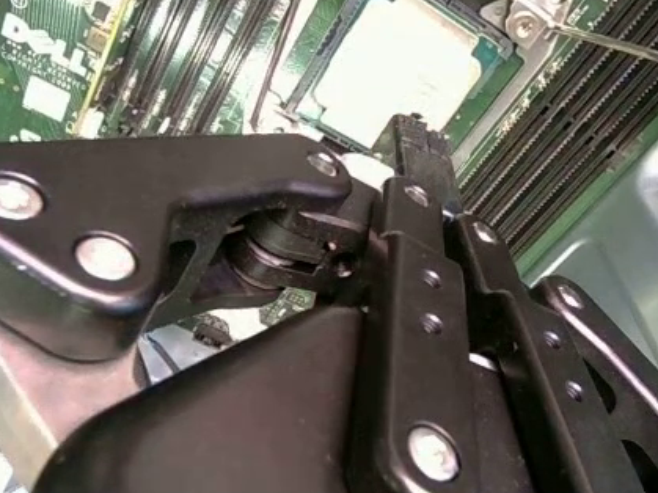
Q1. how far is it the thin metal lever located at (639, 49) to the pale cpu located at (404, 58)
Roughly is fine. Write numbers in words.
A1. Three inches.

Q2. Compute the depth difference, the thin metal lever located at (639, 49) minus the spot at (76, 343). Roughly is fine. Write numbers in words.
A2. Three inches.

Q3. The spot at (286, 173) and the spot at (592, 292): which is further from the camera?
A3. The spot at (592, 292).

Q4. Checking: how far is the pale cpu located at (404, 58) from my camera right now? Roughly is fine. Write numbers in words.
A4. Eight inches.

Q5. Give me the range from the camera to the spot at (426, 206). Roughly is fine. Write numbers in words.
A5. Five inches.

Q6. Can you tell how far the spot at (274, 242) is from the camera? Roughly is fine. Write numbers in words.
A6. Five inches.

Q7. What's the as-the-crow-flies distance from the spot at (33, 388) to the spot at (286, 173)? Roughly is fine. Write numbers in words.
A7. Two inches.

